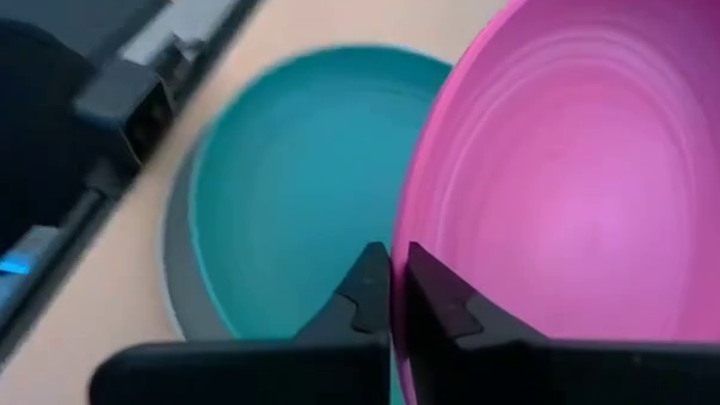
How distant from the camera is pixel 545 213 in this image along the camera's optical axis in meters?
0.13

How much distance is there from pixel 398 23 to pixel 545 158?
10.43 inches

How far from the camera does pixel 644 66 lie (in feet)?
0.46

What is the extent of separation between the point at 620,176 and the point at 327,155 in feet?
0.52

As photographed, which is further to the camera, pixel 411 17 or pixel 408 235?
pixel 411 17

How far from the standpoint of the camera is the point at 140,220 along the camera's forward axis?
0.22m

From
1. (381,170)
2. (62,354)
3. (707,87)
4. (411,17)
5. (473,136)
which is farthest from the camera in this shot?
(411,17)

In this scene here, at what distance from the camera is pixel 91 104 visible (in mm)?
187

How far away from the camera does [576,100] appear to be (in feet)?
0.44

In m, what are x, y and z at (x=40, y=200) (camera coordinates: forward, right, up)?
(0.224, -0.189, 0.001)

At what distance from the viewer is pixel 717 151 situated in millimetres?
150

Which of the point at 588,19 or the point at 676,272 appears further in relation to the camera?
the point at 676,272

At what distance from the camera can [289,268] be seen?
0.21 m

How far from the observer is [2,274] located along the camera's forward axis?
0.19 m

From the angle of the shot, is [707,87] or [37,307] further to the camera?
[37,307]

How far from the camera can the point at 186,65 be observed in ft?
0.89

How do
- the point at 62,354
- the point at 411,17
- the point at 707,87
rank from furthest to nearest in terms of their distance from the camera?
the point at 411,17 → the point at 62,354 → the point at 707,87

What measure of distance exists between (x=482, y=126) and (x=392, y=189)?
137 millimetres

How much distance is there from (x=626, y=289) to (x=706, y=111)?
74 mm

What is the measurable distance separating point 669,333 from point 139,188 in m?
0.26

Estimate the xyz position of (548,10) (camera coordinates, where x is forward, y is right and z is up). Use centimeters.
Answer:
(11.4, 5.5, 5.6)

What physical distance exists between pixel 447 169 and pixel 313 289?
12.4 cm

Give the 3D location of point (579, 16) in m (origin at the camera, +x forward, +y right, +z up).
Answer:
(0.121, 0.068, 0.058)
